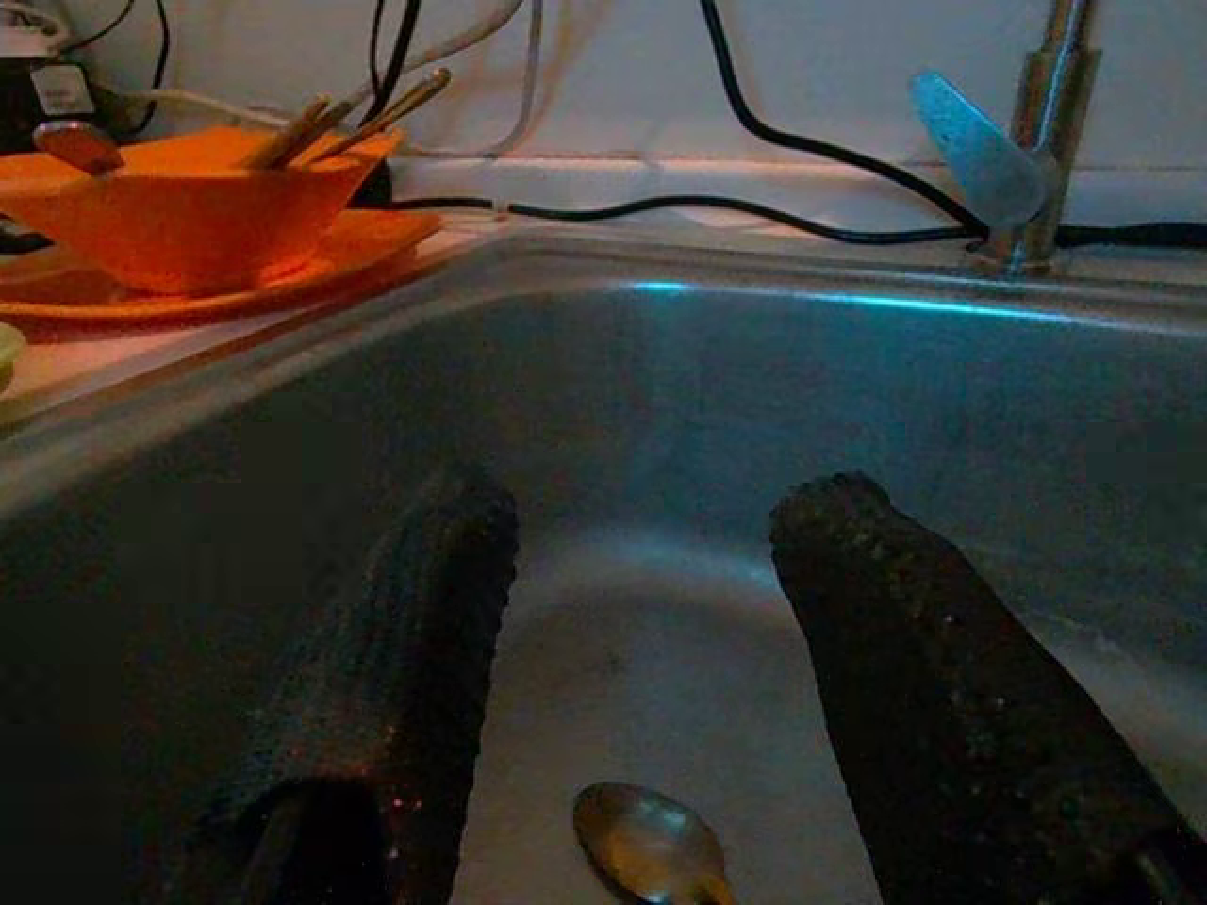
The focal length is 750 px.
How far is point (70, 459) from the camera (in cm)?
22.2
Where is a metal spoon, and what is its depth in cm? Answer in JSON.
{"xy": [653, 841], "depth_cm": 29.7}
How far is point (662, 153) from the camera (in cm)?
44.9
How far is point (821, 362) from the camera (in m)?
0.34
